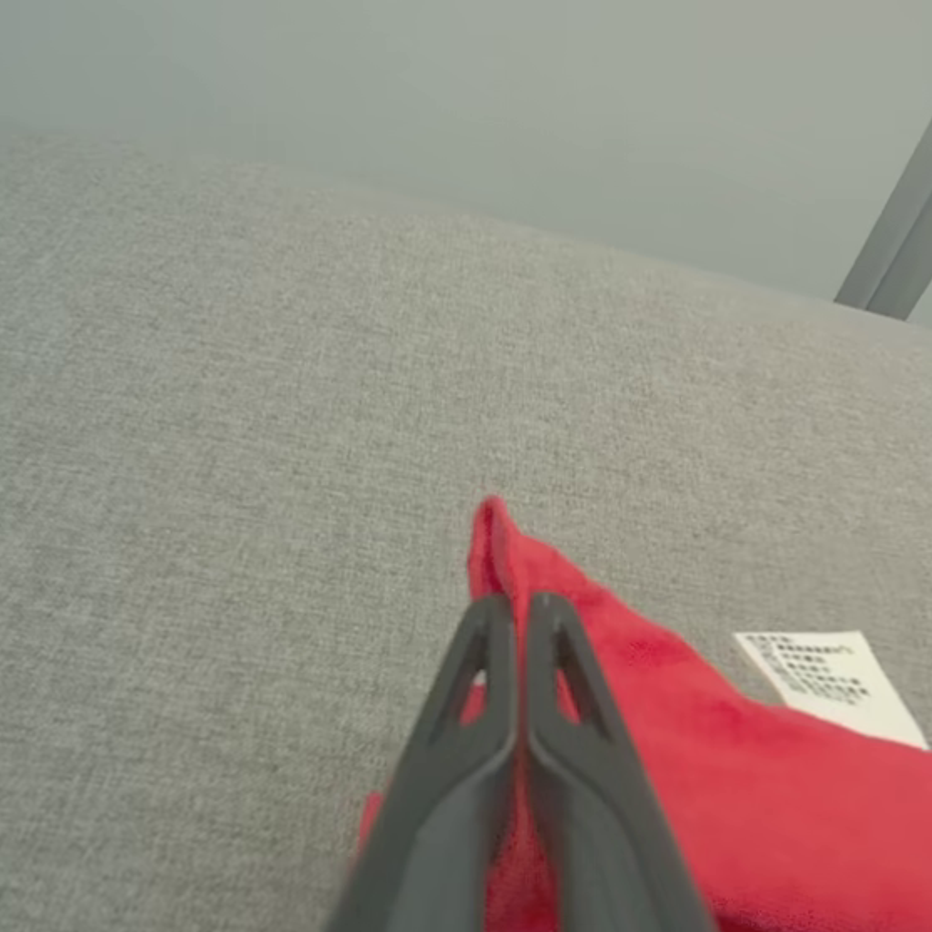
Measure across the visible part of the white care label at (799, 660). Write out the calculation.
Physical size ≈ 4.2 cm
Opposite edges: (733, 636), (901, 697)
Size in pixels = √((901 − 733)² + (697 − 636)²) = 179 px
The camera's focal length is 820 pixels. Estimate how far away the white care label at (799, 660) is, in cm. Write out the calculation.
Depth = focal length × physical size ÷ size in pixels = 820 × 4.2 ÷ 179 = 19.2 cm
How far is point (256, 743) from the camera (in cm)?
15.2
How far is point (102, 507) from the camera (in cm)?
18.2
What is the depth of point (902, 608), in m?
0.216
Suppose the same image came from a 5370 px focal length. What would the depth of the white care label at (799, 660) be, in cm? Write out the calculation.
Depth = focal length × physical size ÷ size in pixels = 5370 × 4.2 ÷ 179 = 126.0 cm
